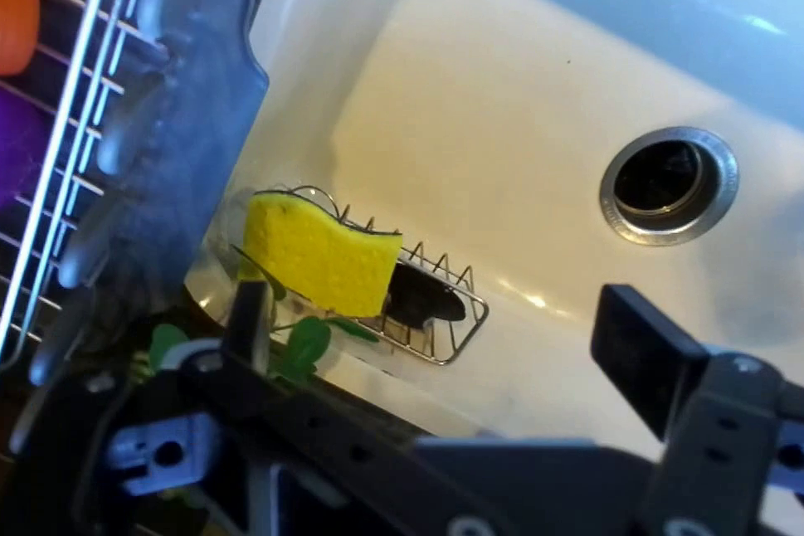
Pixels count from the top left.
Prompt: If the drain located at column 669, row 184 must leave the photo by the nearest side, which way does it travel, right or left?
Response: Right

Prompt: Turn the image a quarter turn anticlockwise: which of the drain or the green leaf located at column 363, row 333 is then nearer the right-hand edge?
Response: The green leaf

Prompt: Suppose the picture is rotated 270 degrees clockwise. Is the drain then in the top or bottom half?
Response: Top

